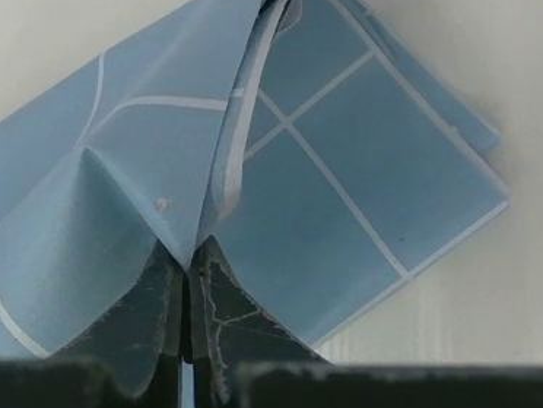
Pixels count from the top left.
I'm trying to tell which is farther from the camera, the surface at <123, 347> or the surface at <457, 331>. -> the surface at <457, 331>
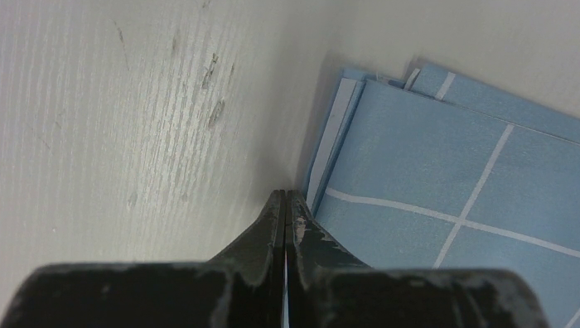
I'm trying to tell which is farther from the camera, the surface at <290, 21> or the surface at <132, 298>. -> the surface at <290, 21>
